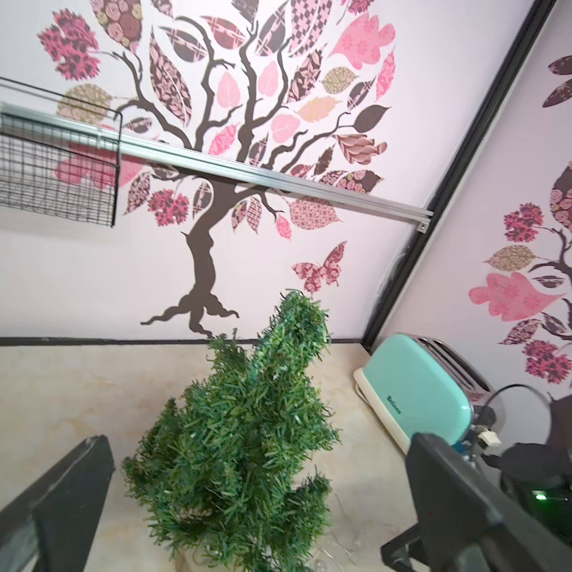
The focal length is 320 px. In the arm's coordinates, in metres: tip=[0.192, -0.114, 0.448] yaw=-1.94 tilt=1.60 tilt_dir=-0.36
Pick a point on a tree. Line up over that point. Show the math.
Tree: at (241, 445)
Where the gripper would land: below the image
Gap right in the image ≈ 0.039 m
Gap up in the image ≈ 0.154 m
Image right, in the arm's axes = (cos(yaw), sin(yaw)) = (cos(-1.94), sin(-1.94)) = (-0.361, -0.933)
Image up, in the arm's axes = (-sin(yaw), cos(yaw)) = (0.933, -0.361)
Move = gap right · image right + gap up · image up = 0.039 · (-0.361, -0.933) + 0.154 · (0.933, -0.361) = (0.130, -0.092) m
Target = tip + move = (0.192, -0.114) + (0.130, -0.092) = (0.322, -0.206) m
Distance to move = √(0.130² + (-0.092)²) = 0.159 m
Lined up before moving (within 0.02 m)? 0.159 ≥ 0.02, so no
